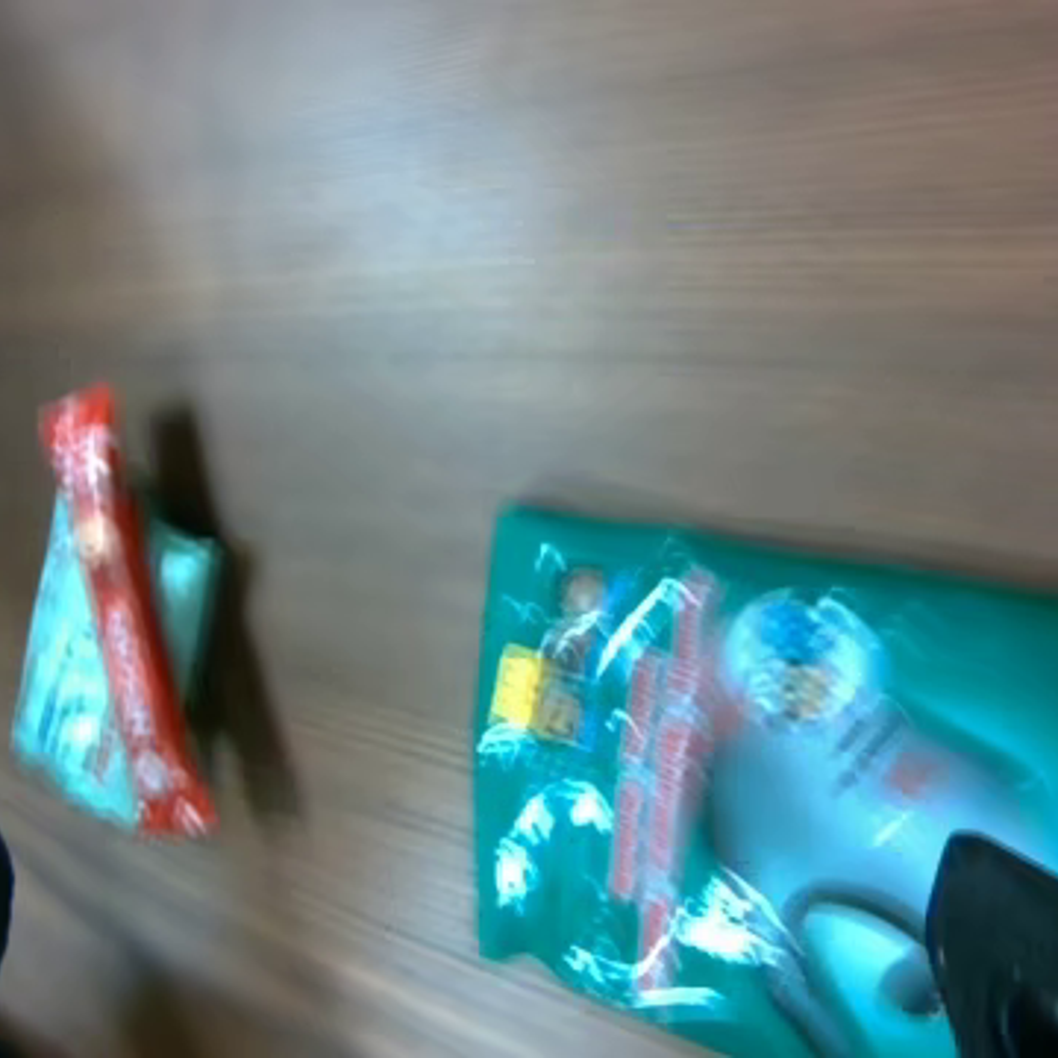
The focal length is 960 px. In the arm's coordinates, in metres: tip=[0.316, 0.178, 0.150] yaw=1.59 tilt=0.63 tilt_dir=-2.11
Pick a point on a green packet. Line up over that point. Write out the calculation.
Green packet: at (762, 715)
Spot straight below the gripper: (815, 618)
Error right in the image ≈ -0.011 m
Error up in the image ≈ -0.024 m
Image right, in the arm's axes = (cos(yaw), sin(yaw)) = (cos(1.59), sin(1.59)) = (-0.019, 1.000)
Image up, in the arm's axes = (-sin(yaw), cos(yaw)) = (-1.000, -0.019)
Move = error right · image right + error up · image up = -0.011 · (-0.019, 1.000) + (-0.024) · (-1.000, -0.019) = (0.024, -0.011) m
New position = tip + move = (0.316, 0.178) + (0.024, -0.011) = (0.340, 0.167) m
Length of the move = √(0.024² + (-0.011)²) = 0.026 m
Lined up before the move (within 0.02 m)? 0.026 ≥ 0.02, so no
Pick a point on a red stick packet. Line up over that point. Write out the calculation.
Red stick packet: at (77, 421)
Spot straight below the gripper: (815, 618)
Error right in the image ≈ -0.247 m
Error up in the image ≈ 0.045 m
Image right, in the arm's axes = (cos(yaw), sin(yaw)) = (cos(1.59), sin(1.59)) = (-0.019, 1.000)
Image up, in the arm's axes = (-sin(yaw), cos(yaw)) = (-1.000, -0.019)
Move = error right · image right + error up · image up = -0.247 · (-0.019, 1.000) + 0.045 · (-1.000, -0.019) = (-0.040, -0.248) m
New position = tip + move = (0.316, 0.178) + (-0.040, -0.248) = (0.276, -0.070) m
Length of the move = √((-0.040)² + (-0.248)²) = 0.251 m
Lined up before the move (within 0.02 m)? 0.251 ≥ 0.02, so no
